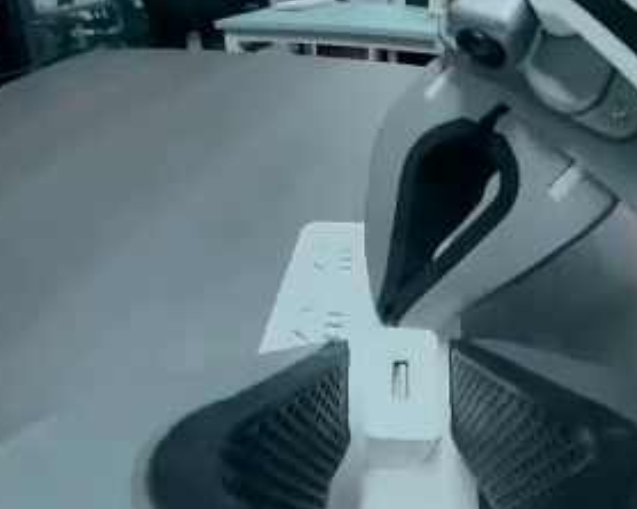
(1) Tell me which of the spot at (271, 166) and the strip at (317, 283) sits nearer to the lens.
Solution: The strip at (317, 283).
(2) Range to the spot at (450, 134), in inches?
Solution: 4.7in.
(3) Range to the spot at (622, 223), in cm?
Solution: 22.5cm.
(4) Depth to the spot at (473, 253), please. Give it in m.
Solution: 0.119m.
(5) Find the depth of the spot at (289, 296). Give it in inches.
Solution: 6.8in.
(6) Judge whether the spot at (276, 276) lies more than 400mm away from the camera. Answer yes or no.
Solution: No.
